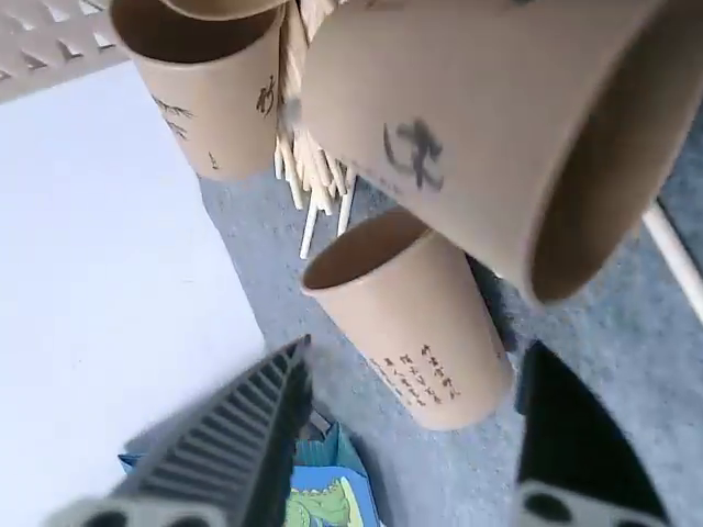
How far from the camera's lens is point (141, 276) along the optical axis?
50.1 centimetres

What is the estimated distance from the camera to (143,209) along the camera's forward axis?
0.484m

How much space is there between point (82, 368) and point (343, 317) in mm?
398

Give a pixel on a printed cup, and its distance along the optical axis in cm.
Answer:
[412,331], 19.7 cm

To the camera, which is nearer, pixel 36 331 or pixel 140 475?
pixel 140 475

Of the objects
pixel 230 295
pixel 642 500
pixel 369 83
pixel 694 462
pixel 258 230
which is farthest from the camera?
pixel 230 295

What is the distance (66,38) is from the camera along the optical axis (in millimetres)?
220

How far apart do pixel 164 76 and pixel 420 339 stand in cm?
15.1

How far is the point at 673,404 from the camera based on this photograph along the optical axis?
0.183 metres

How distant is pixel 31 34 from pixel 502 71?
21.5cm

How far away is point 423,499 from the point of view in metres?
0.442

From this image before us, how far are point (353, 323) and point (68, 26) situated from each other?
18.1 cm

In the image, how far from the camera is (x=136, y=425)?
546 mm

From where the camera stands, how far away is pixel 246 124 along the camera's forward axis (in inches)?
9.49

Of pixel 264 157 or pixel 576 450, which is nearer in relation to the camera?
pixel 576 450

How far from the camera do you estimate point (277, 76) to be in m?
0.239

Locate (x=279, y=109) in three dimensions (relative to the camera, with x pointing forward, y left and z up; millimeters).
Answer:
(262, 37, 82)

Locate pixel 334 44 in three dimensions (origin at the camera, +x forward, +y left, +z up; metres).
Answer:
(0.123, 0.004, 0.054)
